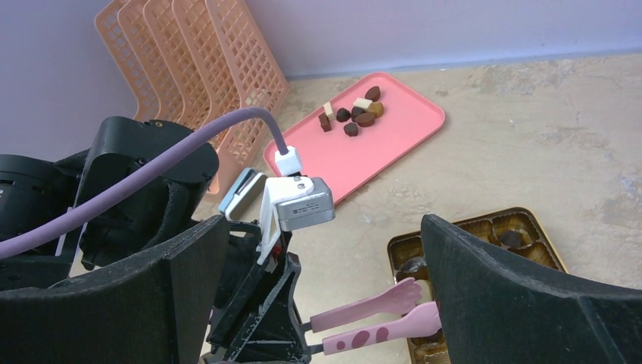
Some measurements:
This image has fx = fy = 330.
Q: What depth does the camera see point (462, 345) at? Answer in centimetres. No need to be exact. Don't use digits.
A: Ten centimetres.
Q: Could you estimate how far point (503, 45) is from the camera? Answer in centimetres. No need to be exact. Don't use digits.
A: Sixty centimetres.
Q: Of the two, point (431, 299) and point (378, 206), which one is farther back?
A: Point (378, 206).
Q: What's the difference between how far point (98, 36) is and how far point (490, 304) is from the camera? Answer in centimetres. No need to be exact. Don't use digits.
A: Sixty-seven centimetres.
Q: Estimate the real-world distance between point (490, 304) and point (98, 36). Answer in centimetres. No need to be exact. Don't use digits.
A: Ninety-six centimetres.
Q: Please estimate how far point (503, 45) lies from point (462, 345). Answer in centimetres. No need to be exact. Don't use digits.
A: Sixty-five centimetres.
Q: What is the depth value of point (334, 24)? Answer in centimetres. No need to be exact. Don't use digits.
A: Sixty-seven centimetres.
